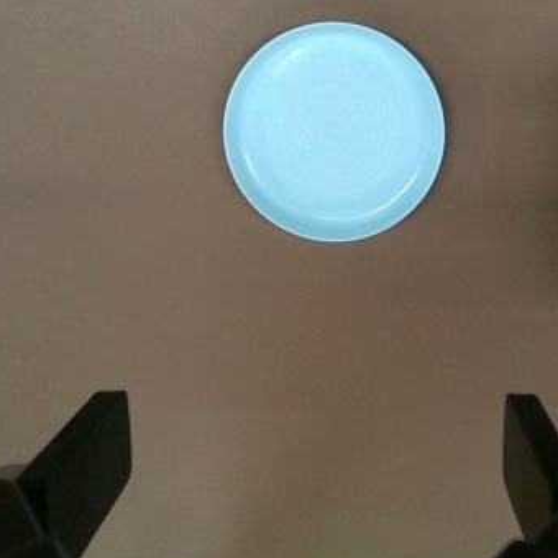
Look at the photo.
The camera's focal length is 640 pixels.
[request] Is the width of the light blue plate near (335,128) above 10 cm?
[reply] yes
